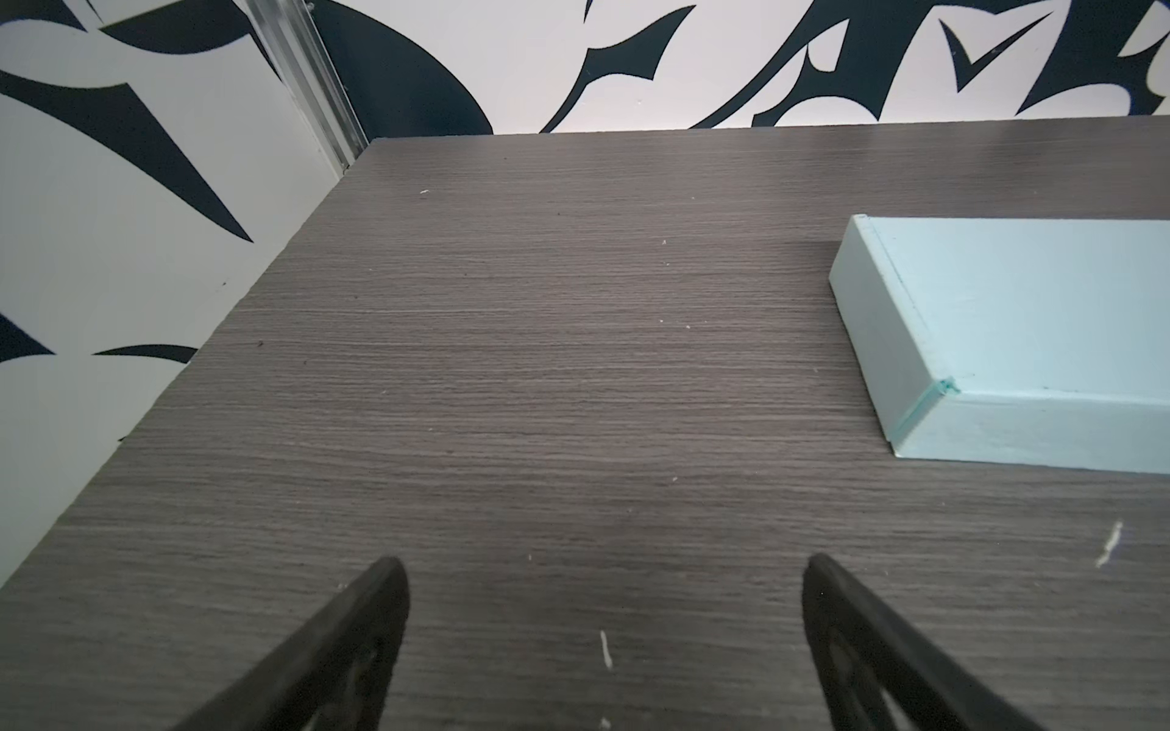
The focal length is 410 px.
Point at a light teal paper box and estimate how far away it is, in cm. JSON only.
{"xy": [1009, 321], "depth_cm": 16.5}
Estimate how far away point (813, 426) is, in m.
0.19
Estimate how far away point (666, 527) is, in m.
0.16
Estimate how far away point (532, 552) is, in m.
0.16
